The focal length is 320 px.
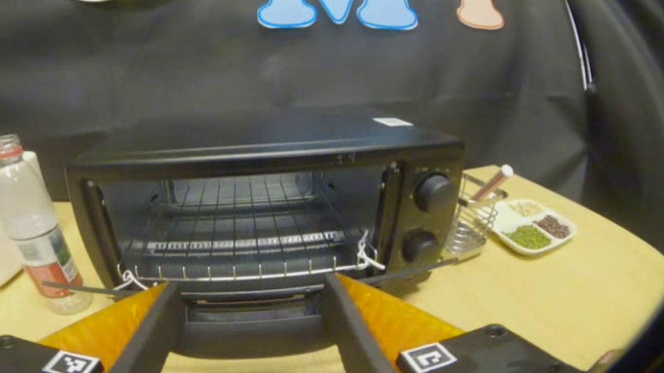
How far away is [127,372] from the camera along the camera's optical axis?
0.063m

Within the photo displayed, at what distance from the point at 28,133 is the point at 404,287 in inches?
28.63

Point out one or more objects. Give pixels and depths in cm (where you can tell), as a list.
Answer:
- black electric oven [262,207]
- wire basket [473,219]
- plastic bottle [32,229]: 19.0 cm
- wooden table [543,296]

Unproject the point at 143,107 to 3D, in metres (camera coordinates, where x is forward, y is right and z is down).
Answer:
(0.471, -0.337, -0.160)

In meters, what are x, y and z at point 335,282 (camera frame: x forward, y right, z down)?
(0.152, 0.004, 0.055)

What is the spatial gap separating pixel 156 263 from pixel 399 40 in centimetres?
63.6

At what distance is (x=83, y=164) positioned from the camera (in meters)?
0.189

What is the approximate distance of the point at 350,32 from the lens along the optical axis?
0.549m

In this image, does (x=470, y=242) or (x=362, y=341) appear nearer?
(x=362, y=341)

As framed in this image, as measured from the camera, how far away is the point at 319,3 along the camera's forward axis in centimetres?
50.8

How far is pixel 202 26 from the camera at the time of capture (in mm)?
452

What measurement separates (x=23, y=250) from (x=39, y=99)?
1.376ft

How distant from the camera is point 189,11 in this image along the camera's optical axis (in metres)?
0.432

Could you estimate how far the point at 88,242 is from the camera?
221 millimetres

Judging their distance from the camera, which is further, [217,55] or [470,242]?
[217,55]

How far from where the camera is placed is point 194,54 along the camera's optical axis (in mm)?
467

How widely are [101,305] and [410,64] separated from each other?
0.723 meters

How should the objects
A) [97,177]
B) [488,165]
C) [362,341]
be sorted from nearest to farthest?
[362,341]
[97,177]
[488,165]
